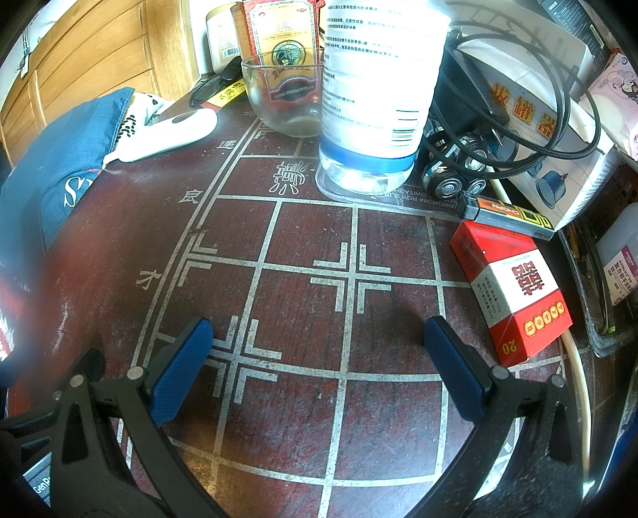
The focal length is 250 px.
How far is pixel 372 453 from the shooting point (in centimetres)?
13.9

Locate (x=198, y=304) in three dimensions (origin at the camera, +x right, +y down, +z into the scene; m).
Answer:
(-0.113, 0.050, 0.215)

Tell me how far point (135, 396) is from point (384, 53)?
0.28 m

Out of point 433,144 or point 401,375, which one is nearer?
point 401,375

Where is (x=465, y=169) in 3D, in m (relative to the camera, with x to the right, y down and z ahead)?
(0.163, -0.091, 0.218)

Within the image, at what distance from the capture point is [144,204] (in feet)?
0.98

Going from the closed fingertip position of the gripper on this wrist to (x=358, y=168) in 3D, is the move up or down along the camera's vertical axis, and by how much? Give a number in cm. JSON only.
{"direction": "up", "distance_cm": 12.7}

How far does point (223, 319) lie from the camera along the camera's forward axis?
8.14 inches

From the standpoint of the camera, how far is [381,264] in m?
0.24

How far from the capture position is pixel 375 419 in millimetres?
156

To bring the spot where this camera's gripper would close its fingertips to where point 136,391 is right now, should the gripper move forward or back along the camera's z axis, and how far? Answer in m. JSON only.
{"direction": "back", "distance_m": 0.051}

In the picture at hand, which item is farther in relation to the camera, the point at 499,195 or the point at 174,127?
the point at 174,127

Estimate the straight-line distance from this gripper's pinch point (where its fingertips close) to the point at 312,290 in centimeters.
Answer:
9.4

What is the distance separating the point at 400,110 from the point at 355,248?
14.6 cm

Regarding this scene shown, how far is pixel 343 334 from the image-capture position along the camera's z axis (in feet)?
0.65

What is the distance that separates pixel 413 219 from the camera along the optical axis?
27.0 centimetres

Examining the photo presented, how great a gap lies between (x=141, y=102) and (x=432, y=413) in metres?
0.98

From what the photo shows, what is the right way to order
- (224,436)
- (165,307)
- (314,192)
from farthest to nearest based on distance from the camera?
(314,192) > (165,307) > (224,436)

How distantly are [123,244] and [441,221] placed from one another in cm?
41.9

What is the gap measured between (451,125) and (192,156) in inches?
15.68

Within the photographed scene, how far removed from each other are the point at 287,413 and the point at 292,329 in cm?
7.3

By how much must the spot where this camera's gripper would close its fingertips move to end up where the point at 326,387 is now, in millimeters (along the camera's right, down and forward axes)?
(8, 71, 44)

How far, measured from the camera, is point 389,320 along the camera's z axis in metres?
0.20

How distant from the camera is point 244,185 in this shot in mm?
309

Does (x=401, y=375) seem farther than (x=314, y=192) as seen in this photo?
No

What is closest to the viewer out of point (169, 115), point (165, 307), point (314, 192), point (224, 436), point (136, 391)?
point (136, 391)

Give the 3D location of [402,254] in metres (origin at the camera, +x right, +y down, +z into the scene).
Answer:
(0.092, 0.001, 0.244)
